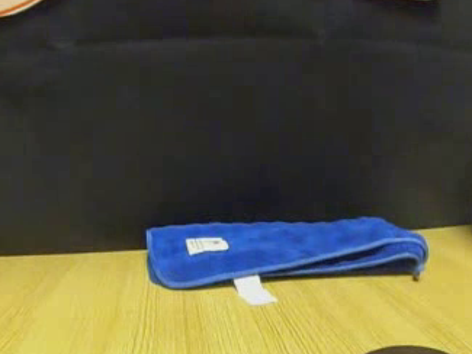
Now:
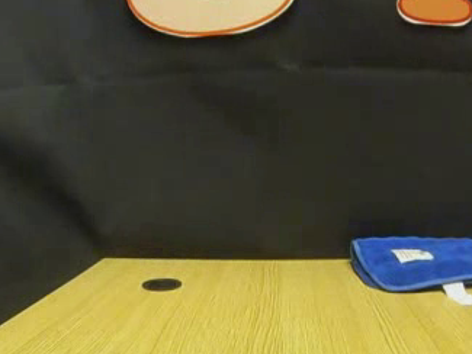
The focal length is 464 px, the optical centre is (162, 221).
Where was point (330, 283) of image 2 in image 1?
[111, 280]
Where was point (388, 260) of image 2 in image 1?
[177, 252]
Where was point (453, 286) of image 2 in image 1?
[247, 281]
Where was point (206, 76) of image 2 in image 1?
out of view
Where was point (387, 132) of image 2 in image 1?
[172, 110]
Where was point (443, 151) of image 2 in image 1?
[241, 128]
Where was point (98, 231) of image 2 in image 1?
out of view
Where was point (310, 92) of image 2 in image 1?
[85, 71]
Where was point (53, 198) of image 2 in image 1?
out of view
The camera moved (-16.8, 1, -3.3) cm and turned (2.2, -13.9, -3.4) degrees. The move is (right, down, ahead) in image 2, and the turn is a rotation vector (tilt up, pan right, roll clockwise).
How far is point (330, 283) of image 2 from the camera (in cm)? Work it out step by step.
Same point in image 1: (111, 280)
Lens distortion: too large to triangulate
Depth by eye ~ 63.1 cm
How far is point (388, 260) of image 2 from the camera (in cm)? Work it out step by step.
Same point in image 1: (177, 252)
Lens distortion: too large to triangulate
Depth by eye ~ 62.8 cm
